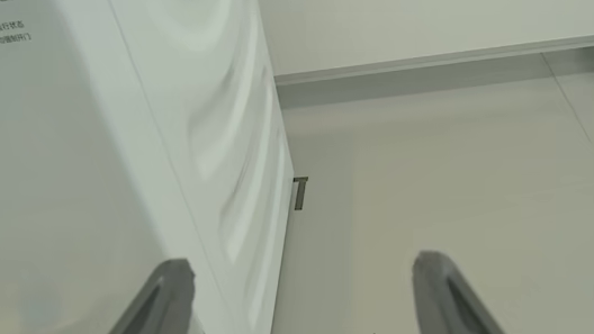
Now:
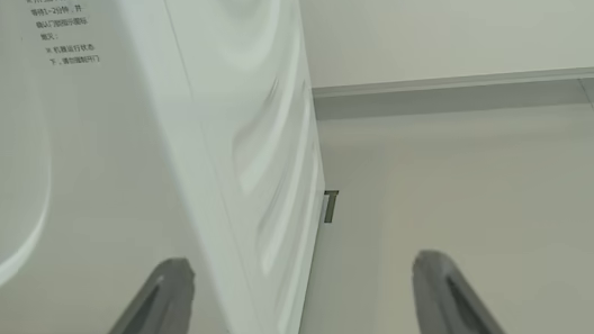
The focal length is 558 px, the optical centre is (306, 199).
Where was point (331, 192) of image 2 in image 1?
[300, 179]
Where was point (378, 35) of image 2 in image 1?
[339, 19]
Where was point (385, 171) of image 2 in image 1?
[354, 156]
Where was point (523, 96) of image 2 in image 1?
[488, 74]
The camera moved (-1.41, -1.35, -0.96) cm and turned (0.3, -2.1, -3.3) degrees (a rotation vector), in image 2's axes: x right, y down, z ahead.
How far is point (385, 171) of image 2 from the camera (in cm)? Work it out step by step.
Match in image 1: (354, 156)
Lens distortion: small
Without the rotation = (354, 156) rotated by (-0.3, 2.1, 3.3) degrees = (377, 162)
Parallax in y = 162 − 171 = -9 px, too small to triangulate
Estimated depth ≈ 87.3 cm
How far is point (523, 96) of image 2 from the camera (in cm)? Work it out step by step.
Match in image 1: (488, 74)
Lens distortion: small
Without the rotation = (488, 74) rotated by (-0.3, 2.1, 3.3) degrees = (518, 87)
Parallax in y = 87 − 96 = -9 px, too small to triangulate
Estimated depth ≈ 97.5 cm
